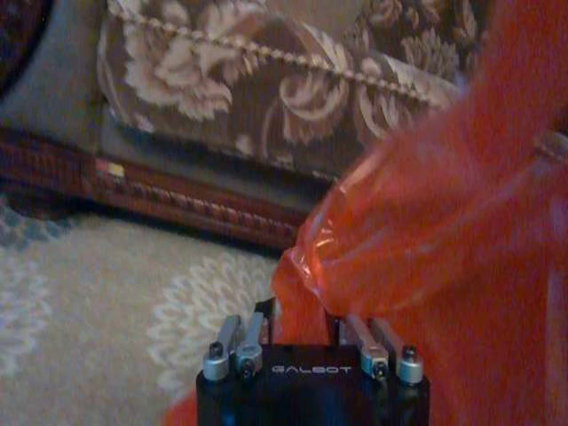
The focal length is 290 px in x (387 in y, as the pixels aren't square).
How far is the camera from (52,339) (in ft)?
1.615

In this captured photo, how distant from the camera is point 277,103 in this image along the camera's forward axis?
0.562 m

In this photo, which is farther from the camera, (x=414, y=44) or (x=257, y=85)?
(x=414, y=44)

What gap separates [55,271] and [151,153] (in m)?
0.264

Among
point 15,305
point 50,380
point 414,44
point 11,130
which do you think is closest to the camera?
point 50,380

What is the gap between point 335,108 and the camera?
58.0 centimetres

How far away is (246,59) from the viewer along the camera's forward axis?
0.538 metres

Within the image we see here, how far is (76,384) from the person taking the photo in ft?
1.491

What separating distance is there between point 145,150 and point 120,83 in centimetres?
14.3

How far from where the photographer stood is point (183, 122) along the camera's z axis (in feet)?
1.802

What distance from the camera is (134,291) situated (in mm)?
606

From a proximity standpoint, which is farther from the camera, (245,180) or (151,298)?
(245,180)

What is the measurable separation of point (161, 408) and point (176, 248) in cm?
32.6

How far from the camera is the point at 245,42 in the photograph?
53.6 cm

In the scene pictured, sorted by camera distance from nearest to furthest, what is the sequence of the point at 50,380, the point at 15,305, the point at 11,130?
the point at 50,380 → the point at 15,305 → the point at 11,130

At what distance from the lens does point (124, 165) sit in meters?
0.646

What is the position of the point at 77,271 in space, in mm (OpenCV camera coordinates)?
(-445, 88, 606)

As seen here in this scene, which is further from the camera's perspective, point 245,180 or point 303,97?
point 245,180

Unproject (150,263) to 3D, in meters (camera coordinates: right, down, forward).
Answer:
(-0.322, 0.083, 0.673)

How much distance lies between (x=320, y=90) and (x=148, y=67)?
1.047 feet

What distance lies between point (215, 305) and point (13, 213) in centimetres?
50.5

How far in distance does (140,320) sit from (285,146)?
1.254 feet

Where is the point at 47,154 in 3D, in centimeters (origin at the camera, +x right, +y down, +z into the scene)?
(-51.8, -9.8, 61.6)
